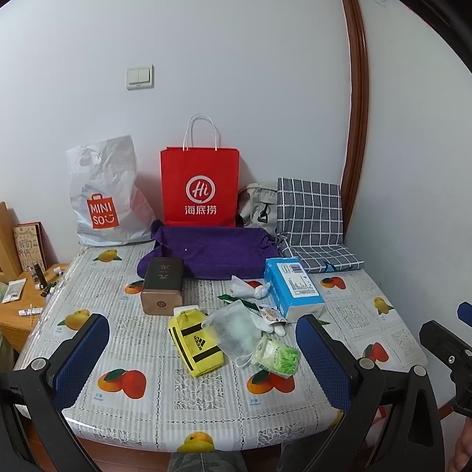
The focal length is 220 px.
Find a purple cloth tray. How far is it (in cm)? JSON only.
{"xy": [213, 253], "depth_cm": 63.4}
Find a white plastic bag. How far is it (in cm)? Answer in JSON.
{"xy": [115, 213], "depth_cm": 56.8}
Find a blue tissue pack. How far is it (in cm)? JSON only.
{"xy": [296, 297], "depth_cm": 40.8}
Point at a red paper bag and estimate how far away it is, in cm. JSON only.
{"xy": [199, 177], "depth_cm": 62.1}
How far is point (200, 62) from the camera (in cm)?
52.3
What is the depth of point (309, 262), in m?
0.56
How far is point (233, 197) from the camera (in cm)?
66.1
